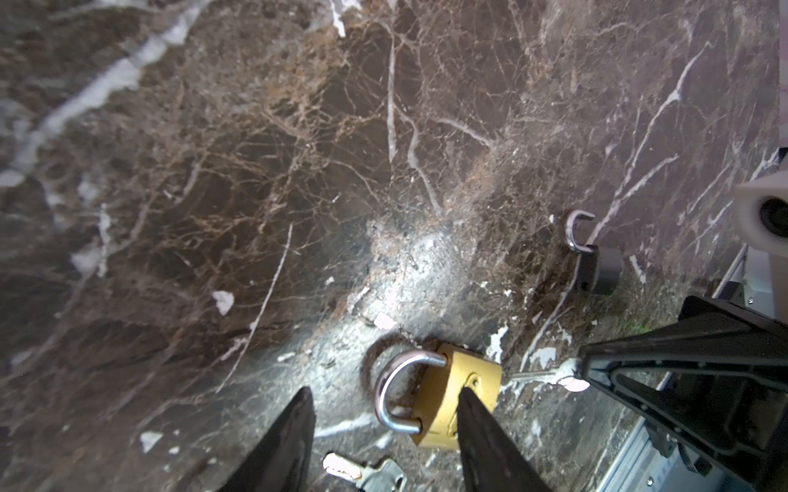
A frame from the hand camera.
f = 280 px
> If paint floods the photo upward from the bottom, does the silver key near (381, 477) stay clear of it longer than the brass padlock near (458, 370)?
No
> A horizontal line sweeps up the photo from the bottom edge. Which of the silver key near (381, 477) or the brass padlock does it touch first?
The silver key
